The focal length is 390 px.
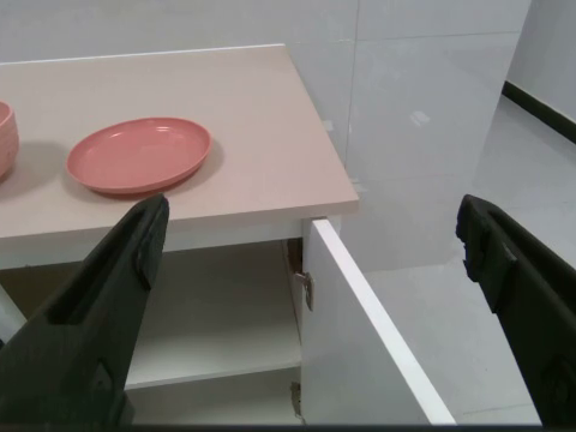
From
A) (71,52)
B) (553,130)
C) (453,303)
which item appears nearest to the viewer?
(71,52)

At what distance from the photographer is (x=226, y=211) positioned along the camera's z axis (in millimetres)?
409

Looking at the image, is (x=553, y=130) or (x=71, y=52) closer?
(x=71, y=52)

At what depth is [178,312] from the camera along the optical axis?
745mm

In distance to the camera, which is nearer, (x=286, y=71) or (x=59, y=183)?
(x=59, y=183)

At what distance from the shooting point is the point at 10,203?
1.428 ft

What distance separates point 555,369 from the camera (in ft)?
0.273

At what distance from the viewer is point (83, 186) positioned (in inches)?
17.97

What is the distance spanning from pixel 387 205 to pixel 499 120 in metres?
1.087

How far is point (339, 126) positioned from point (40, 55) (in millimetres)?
710

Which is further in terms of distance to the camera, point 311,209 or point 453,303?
point 453,303

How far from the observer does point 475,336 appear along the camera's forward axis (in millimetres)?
1107

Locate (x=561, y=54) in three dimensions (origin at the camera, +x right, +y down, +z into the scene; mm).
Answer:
(1239, -734, 1766)

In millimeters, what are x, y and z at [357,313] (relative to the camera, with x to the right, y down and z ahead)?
(63, 90, 358)

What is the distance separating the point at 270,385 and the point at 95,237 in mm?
646

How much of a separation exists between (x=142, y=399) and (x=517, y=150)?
175.5 cm

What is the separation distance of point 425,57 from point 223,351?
2.658ft

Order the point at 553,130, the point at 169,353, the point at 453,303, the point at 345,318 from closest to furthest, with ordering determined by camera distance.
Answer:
the point at 345,318 → the point at 169,353 → the point at 453,303 → the point at 553,130

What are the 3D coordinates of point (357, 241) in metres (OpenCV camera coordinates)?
(0.231, 0.089, 1.322)

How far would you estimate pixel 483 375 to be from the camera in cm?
103.5

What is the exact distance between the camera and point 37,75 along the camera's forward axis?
30.39 inches

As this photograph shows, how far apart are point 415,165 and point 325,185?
2.642 ft

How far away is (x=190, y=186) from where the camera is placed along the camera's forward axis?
17.68 inches
